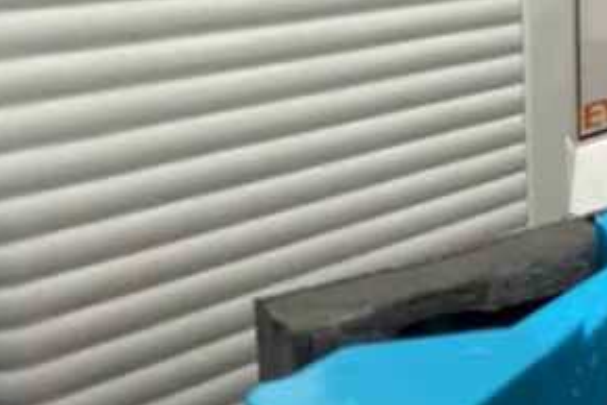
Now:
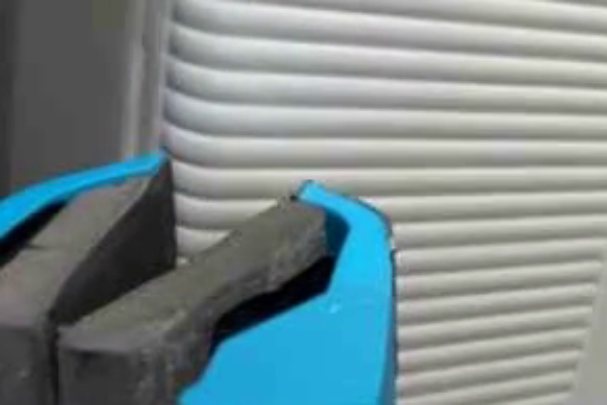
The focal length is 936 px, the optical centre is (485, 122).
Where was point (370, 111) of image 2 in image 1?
[197, 123]
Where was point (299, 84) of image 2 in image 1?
[91, 110]
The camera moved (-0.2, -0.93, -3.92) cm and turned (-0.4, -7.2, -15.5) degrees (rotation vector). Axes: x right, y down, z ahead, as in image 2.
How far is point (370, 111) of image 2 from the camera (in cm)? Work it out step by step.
In image 1: (197, 123)
Lens distortion: small
Without the rotation = (197, 123) rotated by (0.4, 7.2, 15.5) degrees = (331, 57)
Shift in y = 57 - 111 = -54 px
Pixels from centre = 57 - 122 = -65 px
Depth = (focal length * move down - pixels from centre * move ahead) / shift = (936 * (-0.93) - (-65) * (-3.92)) / (-54) = (-870.48 - 254.8) / (-54) = -1125.28 / (-54) = 20.8 cm
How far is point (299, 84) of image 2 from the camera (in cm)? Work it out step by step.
In image 1: (91, 110)
Lens distortion: small
Without the rotation = (91, 110) rotated by (0.4, 7.2, 15.5) degrees = (239, 19)
Shift in y = 19 - 84 = -65 px
Pixels from centre = 19 - 122 = -103 px
Depth = (focal length * move down - pixels from centre * move ahead) / shift = (936 * (-0.93) - (-103) * (-3.92)) / (-65) = (-870.48 - 403.76) / (-65) = -1274.24 / (-65) = 19.6 cm
